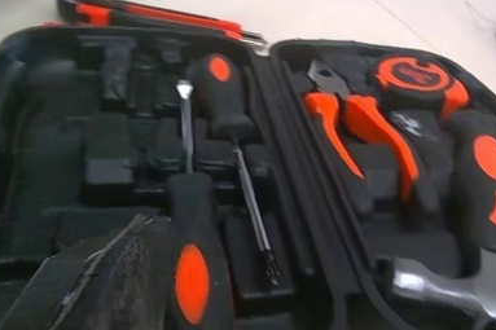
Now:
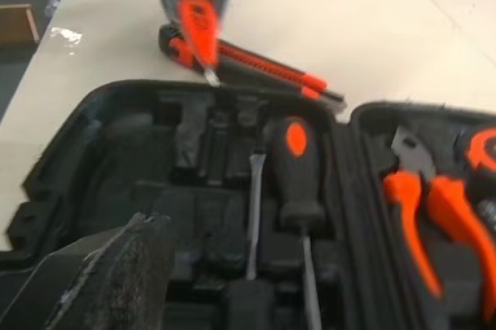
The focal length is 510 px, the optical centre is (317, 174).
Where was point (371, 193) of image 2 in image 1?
[294, 107]
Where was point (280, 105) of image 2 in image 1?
[200, 46]
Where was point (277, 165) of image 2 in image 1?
[204, 91]
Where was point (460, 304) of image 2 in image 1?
[380, 186]
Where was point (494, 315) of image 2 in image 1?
[410, 193]
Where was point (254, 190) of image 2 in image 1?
[184, 109]
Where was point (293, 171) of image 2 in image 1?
[219, 94]
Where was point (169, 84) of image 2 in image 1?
[89, 30]
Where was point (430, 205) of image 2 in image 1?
[348, 118]
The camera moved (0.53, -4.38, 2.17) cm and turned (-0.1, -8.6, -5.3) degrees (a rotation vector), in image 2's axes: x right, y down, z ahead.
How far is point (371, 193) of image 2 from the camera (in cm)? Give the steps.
Match in image 1: (294, 107)
Lens distortion: small
With the camera's turn undone = (294, 107) rotated by (0.1, 8.6, 5.3) degrees = (377, 107)
Shift in y = 107 − 193 = -86 px
Pixels from centre = 107 − 174 = -67 px
Depth = (focal length × move down − pixels from centre × move ahead) ÷ shift = (510 × (-4.38) − (-67) × 2.17) ÷ (-86) = (-2233.8 − (-145.39)) ÷ (-86) = -2088.41 ÷ (-86) = 24.3 cm
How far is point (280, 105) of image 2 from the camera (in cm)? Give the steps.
Match in image 1: (200, 46)
Lens distortion: small
With the camera's turn undone = (200, 46) rotated by (0.1, 8.6, 5.3) degrees = (290, 41)
Shift in y = 41 − 105 = -64 px
Pixels from centre = 41 − 174 = -133 px
Depth = (focal length × move down − pixels from centre × move ahead) ÷ shift = (510 × (-4.38) − (-133) × 2.17) ÷ (-64) = (-2233.8 − (-288.61)) ÷ (-64) = -1945.19 ÷ (-64) = 30.4 cm
